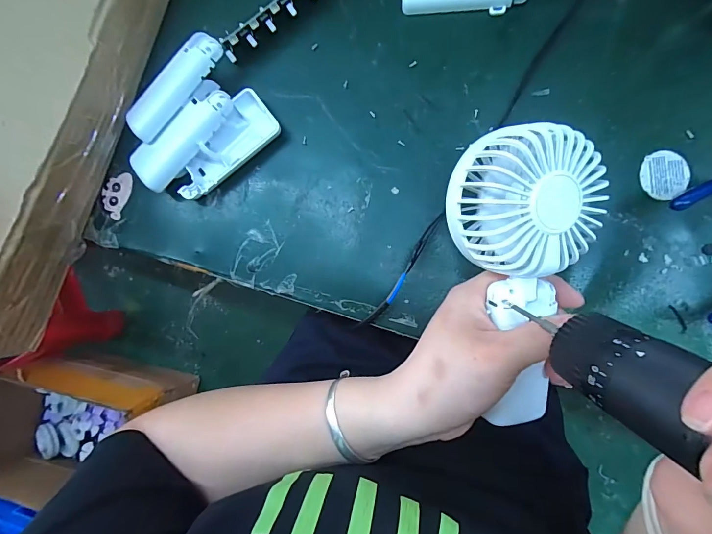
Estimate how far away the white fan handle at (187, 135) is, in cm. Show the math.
Endpoints: (227, 93), (140, 180)
Actual size ≈ 9.8 cm
Size in the image = √((227 - 140)² + (180 - 93)²) = 123 px
Focal length ≈ 370 px
Distance = focal length × actual size / size in the image = 370 × 9.8 / 123 = 29.5 cm
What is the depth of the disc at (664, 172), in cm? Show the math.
Endpoints: (638, 175), (691, 175)
Actual size ≈ 3.7 cm
Size in the image = 691 - 638 = 53 px
Distance = focal length × actual size / size in the image = 370 × 3.7 / 53 = 25.8 cm
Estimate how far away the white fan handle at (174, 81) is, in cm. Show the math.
Endpoints: (214, 38), (133, 134)
Actual size ≈ 9.7 cm
Size in the image = √((214 - 133)² + (134 - 38)²) = 126 px
Distance = focal length × actual size / size in the image = 370 × 9.7 / 126 = 28.5 cm
